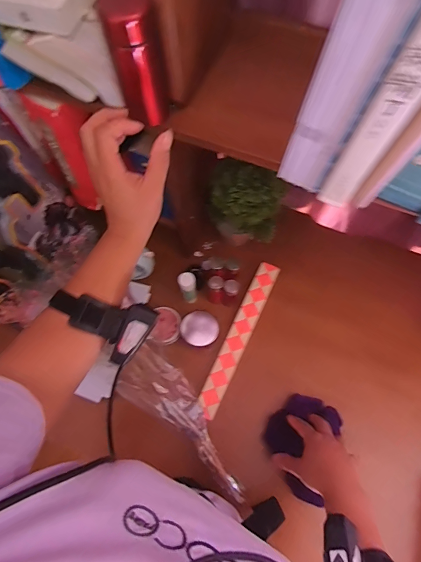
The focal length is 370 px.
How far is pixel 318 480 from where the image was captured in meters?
0.456

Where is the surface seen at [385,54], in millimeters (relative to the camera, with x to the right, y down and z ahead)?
(113, -146, 236)

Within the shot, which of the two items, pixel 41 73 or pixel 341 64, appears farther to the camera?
pixel 41 73

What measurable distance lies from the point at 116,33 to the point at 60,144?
0.229 meters

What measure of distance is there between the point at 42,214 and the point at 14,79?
207 millimetres

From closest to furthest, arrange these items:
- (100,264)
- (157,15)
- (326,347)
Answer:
(157,15) → (100,264) → (326,347)

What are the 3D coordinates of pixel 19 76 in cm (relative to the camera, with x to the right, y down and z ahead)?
(-22.7, -24.2, 43.3)

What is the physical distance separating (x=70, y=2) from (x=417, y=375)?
0.787 m

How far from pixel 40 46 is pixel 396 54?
35.6cm

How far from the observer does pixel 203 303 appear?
702 mm

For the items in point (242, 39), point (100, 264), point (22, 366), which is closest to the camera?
point (22, 366)

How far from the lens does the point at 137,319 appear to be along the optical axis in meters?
0.398

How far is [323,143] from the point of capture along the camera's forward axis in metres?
0.319

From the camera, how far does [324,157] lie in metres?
0.330

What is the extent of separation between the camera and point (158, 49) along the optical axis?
0.342m

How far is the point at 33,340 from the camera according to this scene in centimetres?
35.8

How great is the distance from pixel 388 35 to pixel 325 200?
15.8 centimetres

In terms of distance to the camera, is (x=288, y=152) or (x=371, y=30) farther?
(x=288, y=152)

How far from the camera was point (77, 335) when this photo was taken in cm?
37.5

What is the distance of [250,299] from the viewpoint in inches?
26.54

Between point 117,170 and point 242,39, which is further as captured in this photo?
point 242,39

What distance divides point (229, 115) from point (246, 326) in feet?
1.194

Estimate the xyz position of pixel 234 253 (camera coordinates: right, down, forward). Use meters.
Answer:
(0.047, -0.055, 0.720)
